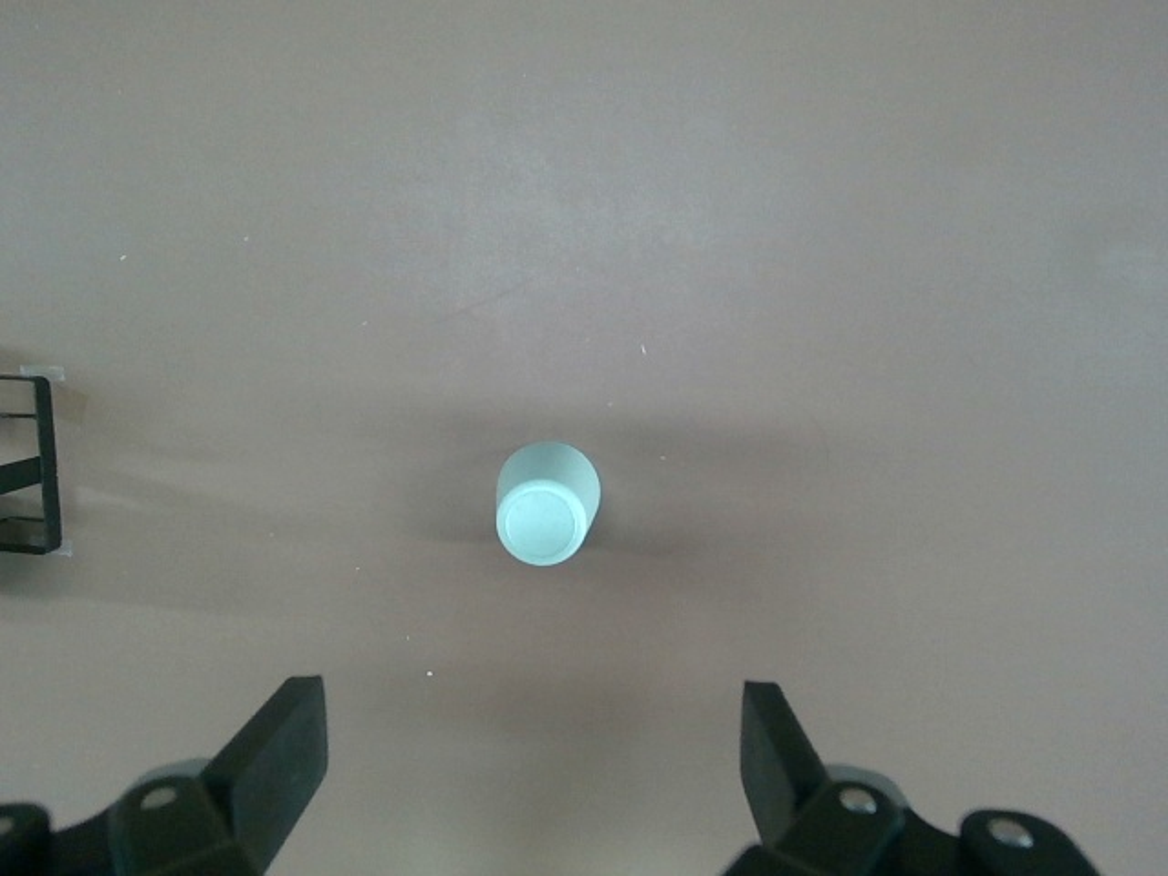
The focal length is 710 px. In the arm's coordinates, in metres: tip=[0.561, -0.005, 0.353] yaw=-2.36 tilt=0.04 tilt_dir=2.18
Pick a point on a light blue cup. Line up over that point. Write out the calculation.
Light blue cup: pixel (550, 484)
Where the gripper would land: (571, 449)
Offset right in the picture ≈ -0.013 m
Offset up in the picture ≈ -0.010 m
Picture right, in the arm's axes = (cos(yaw), sin(yaw)) = (cos(-2.36), sin(-2.36)) = (-0.710, -0.704)
Picture up, in the arm's axes = (-sin(yaw), cos(yaw)) = (0.704, -0.710)
Move = offset right * picture right + offset up * picture up = -0.013 * (-0.710, -0.704) + (-0.010) * (0.704, -0.710) = (0.002, 0.016) m
Target = tip + move = (0.561, -0.005) + (0.002, 0.016) = (0.563, 0.011) m
Length of the move = sqrt(0.002^2 + 0.016^2) = 0.016 m
Already lined up (within 0.02 m)? 0.016 < 0.02, so yes
